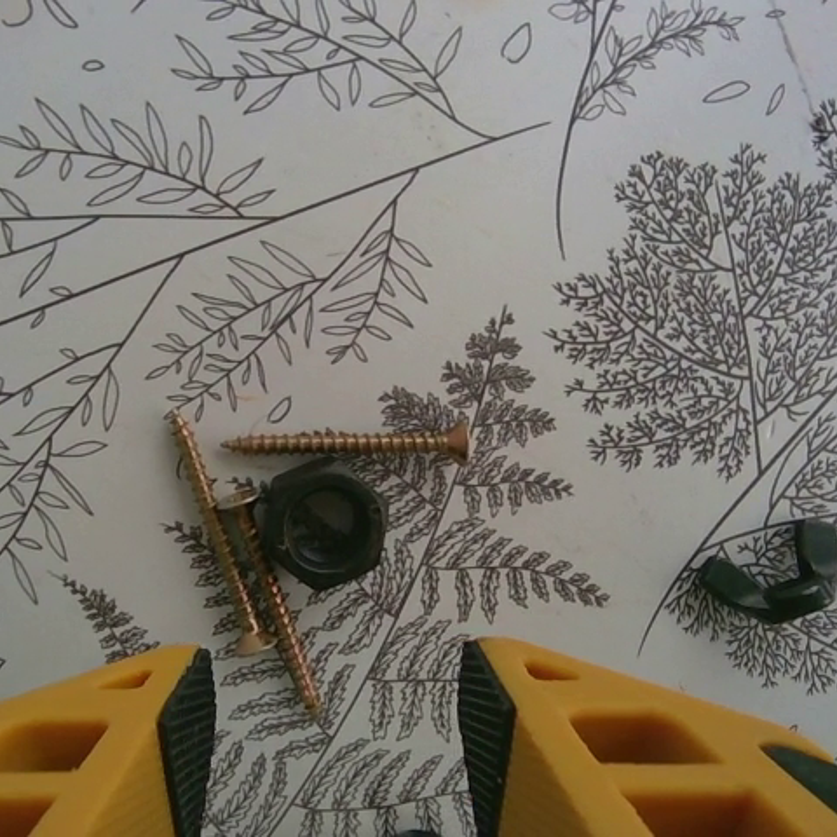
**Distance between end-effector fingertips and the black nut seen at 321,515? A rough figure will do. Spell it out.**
one inch

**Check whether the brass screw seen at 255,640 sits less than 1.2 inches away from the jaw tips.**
yes

